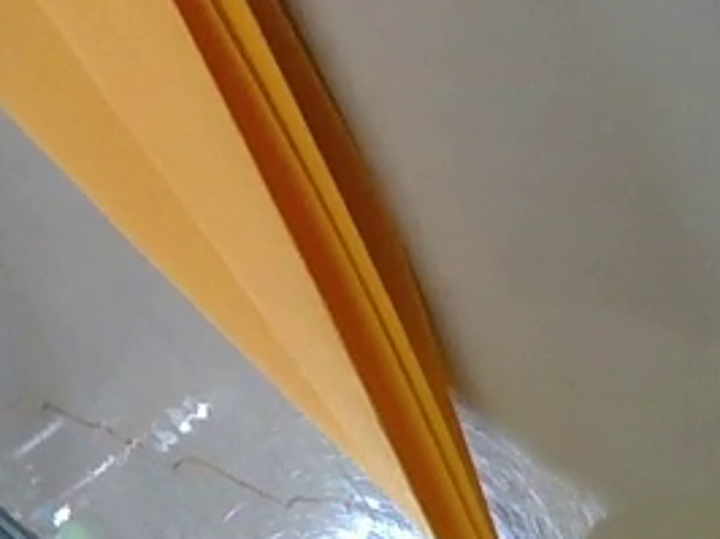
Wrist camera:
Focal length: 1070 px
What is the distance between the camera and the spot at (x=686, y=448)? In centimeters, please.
7.1 centimeters or so.
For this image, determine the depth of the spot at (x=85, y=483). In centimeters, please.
Its depth is about 20.8 centimeters.
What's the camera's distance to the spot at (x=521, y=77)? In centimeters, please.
I'd estimate 6.3 centimeters.
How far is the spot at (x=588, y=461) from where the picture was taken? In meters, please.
The spot at (x=588, y=461) sits about 0.080 meters away.
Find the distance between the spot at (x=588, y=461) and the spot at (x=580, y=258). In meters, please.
Straight line: 0.020 meters.
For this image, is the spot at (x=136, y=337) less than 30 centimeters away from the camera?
yes
